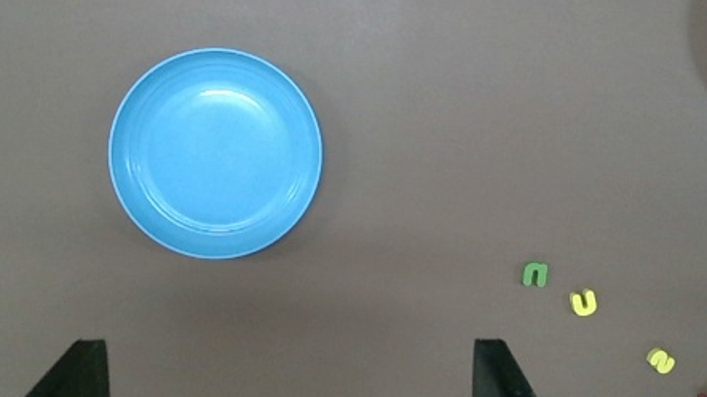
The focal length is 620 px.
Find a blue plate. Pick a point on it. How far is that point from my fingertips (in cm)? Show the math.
Where the fingertips would meet: at (293, 352), depth ≈ 16.4 cm
Blue plate: at (216, 155), depth ≈ 59.6 cm
Ahead = object depth − fingertip depth = 59.6 − 16.4 = 43.2 cm
Right of the fingertips ≈ -10.1 cm
Down from the fingertips ≈ -2.7 cm
Straight-line distance = √(ahead² + right² + down²) = √(43.2² + (-10.1)² + (-2.7)²) = 44.4 cm
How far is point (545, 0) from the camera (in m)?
0.612
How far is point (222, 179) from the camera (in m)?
0.597
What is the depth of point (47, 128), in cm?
59.1
